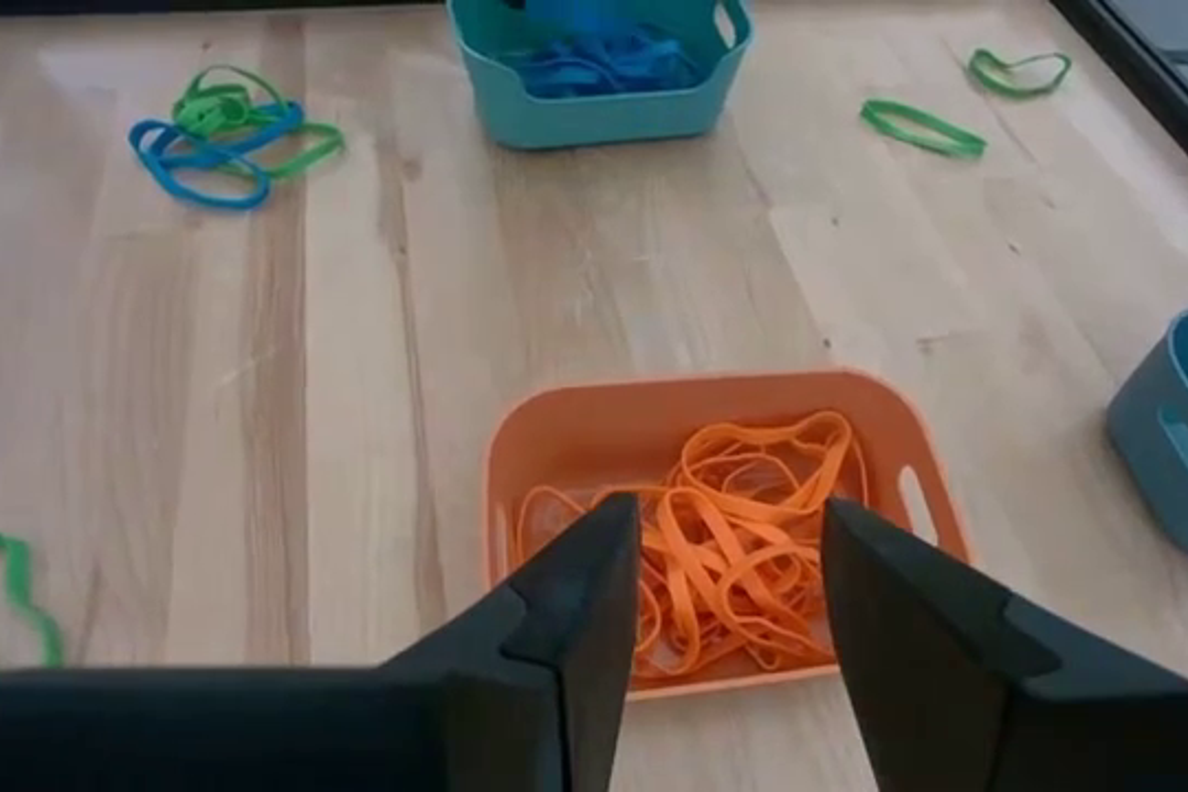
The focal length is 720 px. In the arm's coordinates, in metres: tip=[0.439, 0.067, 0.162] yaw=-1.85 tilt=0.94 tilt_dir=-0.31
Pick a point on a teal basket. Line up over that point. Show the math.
Teal basket: at (526, 122)
Spot straight below the gripper: (683, 696)
Error right in the image ≈ -0.080 m
Error up in the image ≈ 0.278 m
Image right, in the arm's axes = (cos(yaw), sin(yaw)) = (cos(-1.85), sin(-1.85)) = (-0.276, -0.961)
Image up, in the arm's axes = (-sin(yaw), cos(yaw)) = (0.961, -0.276)
Move = error right × image right + error up × image up = -0.080 × (-0.276, -0.961) + 0.278 × (0.961, -0.276) = (0.289, 0.000) m
Goal = tip + move = (0.439, 0.067) + (0.289, 0.000) = (0.728, 0.067) m
Distance to move = √(0.289² + 0.000²) = 0.289 m
Lined up already (within 0.02 m)? 0.289 ≥ 0.02, so no
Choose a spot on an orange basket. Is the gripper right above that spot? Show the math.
Orange basket: at (590, 438)
Spot straight below the gripper: (683, 696)
Error right in the image ≈ -0.034 m
Error up in the image ≈ 0.089 m
Image right, in the arm's axes = (cos(yaw), sin(yaw)) = (cos(-1.85), sin(-1.85)) = (-0.276, -0.961)
Image up, in the arm's axes = (-sin(yaw), cos(yaw)) = (0.961, -0.276)
Move = error right × image right + error up × image up = -0.034 × (-0.276, -0.961) + 0.089 × (0.961, -0.276) = (0.095, 0.008) m
Goal = tip + move = (0.439, 0.067) + (0.095, 0.008) = (0.534, 0.075) m
Distance to move = √(0.095² + 0.008²) = 0.095 m
Lined up (within 0.02 m)? 0.095 ≥ 0.02, so no
